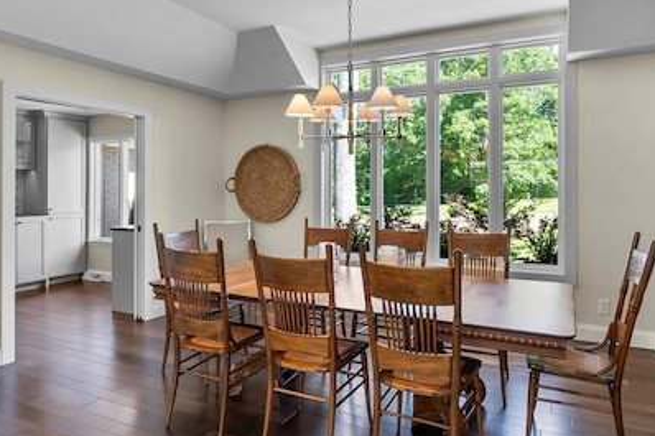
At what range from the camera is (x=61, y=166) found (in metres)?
7.15

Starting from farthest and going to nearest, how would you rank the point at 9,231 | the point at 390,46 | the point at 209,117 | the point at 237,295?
the point at 209,117 → the point at 390,46 → the point at 9,231 → the point at 237,295

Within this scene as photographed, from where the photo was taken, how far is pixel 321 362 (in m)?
2.43

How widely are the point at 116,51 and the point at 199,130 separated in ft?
5.00

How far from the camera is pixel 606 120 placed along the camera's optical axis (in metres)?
3.91

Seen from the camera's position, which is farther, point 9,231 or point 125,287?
point 125,287

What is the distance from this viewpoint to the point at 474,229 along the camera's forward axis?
182 inches

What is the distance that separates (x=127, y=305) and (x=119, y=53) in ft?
8.52

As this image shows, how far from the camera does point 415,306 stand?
2130 millimetres

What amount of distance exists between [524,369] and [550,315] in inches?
56.4

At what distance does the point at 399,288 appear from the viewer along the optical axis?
205cm

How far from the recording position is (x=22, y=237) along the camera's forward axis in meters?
6.63

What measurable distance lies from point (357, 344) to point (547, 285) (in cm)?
126

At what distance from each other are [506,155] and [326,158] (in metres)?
1.96

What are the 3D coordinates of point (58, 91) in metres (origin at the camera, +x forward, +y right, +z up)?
(4.18, -2.26, 1.09)

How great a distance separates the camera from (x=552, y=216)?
14.1ft

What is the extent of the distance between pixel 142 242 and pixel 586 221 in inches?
169

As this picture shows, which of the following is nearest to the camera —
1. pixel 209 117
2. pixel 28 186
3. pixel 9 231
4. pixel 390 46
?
pixel 9 231

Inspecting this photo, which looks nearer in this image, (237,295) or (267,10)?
(237,295)

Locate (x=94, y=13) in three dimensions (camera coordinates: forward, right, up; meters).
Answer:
(3.85, -1.83, 1.63)

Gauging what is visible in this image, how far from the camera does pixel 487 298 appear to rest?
2664 mm

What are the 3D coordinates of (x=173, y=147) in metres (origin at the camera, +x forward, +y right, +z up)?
(5.35, -1.66, 0.79)

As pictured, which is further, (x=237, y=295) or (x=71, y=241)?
(x=71, y=241)
